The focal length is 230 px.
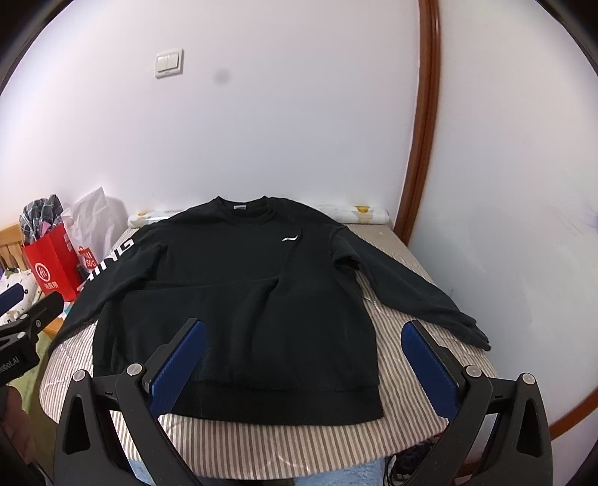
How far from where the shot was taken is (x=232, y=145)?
1.945 ft

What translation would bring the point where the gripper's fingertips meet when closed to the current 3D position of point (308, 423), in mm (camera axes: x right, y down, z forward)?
(6, 197, 123)

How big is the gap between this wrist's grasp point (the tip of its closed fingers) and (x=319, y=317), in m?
0.28

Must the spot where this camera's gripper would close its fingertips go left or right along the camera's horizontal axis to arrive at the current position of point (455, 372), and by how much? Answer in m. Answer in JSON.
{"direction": "right", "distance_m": 0.056}

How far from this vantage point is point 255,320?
1.219 feet

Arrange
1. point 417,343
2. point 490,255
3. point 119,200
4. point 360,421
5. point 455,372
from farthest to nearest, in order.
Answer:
point 119,200
point 490,255
point 360,421
point 417,343
point 455,372

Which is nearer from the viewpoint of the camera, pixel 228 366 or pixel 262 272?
pixel 228 366

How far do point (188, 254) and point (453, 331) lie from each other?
62.8 centimetres

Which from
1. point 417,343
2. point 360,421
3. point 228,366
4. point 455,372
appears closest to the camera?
point 455,372

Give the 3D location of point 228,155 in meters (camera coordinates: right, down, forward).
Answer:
(-0.216, -0.284, 0.607)

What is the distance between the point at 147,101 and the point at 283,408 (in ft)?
2.66

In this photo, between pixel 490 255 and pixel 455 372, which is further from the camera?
pixel 490 255

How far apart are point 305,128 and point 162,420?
0.74m

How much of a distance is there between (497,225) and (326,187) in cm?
52.8

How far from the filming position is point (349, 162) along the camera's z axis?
679 mm

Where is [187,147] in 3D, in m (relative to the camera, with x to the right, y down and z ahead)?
(-0.339, -0.311, 0.564)

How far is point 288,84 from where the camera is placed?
0.52 m

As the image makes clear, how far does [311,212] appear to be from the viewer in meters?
0.70

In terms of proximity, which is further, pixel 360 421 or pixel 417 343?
pixel 360 421

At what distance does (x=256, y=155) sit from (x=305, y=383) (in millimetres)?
592

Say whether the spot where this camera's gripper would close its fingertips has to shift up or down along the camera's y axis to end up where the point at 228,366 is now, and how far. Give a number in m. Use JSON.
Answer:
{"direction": "down", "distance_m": 0.133}

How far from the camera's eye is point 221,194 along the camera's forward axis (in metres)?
0.67

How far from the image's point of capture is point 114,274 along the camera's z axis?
406mm

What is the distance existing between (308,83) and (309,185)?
1.060ft

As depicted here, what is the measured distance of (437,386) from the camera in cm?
6.8

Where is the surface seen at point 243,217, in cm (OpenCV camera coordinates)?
(-17.7, -10.7, 66.4)

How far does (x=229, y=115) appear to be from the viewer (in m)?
0.54
